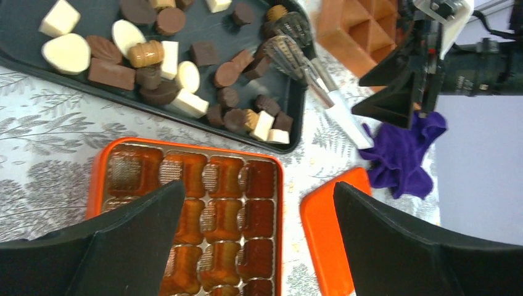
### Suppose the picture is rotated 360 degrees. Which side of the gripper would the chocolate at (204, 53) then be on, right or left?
Left

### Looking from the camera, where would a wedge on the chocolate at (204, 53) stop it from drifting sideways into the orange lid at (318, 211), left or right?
Right

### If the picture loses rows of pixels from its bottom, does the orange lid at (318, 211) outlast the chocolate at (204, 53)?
No

